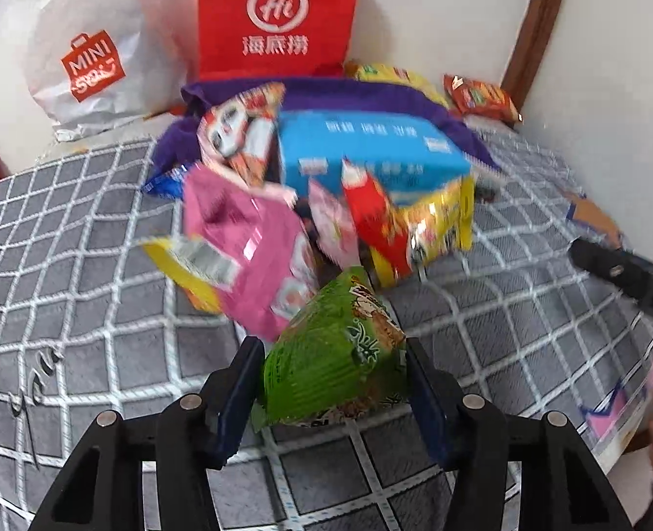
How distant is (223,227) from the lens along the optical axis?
0.14m

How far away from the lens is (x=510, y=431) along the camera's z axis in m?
0.06

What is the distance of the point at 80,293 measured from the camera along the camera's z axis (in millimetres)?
157

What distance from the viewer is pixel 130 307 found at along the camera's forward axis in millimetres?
158

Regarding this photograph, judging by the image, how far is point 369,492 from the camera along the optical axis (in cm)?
11.3

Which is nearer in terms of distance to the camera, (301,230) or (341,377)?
(341,377)

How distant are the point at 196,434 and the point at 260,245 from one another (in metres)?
0.09

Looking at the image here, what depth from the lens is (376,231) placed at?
16.2cm

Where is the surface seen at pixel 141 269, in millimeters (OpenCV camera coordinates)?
(-127, 3, 179)

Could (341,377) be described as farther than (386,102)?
No

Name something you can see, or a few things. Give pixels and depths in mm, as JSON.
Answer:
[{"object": "green snack packet", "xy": [336, 362], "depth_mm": 83}]

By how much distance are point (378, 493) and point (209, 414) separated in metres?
0.10

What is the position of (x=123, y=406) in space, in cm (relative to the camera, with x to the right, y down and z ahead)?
(-10.9, 7.4, 12.0)

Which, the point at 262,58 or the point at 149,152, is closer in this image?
the point at 149,152

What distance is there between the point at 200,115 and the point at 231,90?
0.08 m

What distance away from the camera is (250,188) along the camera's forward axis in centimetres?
18.8

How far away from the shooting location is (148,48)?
26.9cm

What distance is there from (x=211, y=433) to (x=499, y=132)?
57.7cm
